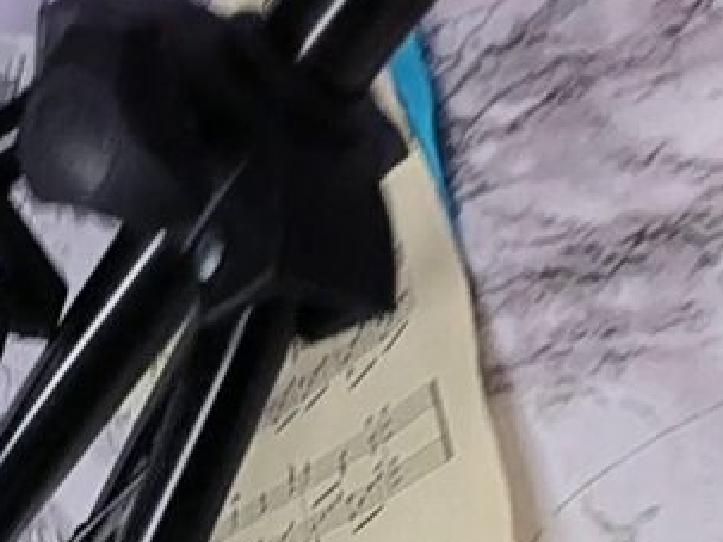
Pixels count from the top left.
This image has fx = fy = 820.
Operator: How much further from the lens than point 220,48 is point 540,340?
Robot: 11.1cm
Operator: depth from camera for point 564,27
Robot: 21.8cm
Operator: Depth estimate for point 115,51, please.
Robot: 8.8cm
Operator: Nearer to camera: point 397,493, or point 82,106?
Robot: point 82,106
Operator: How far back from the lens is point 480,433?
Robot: 21.0cm
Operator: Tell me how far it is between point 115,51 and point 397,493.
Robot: 17.1cm
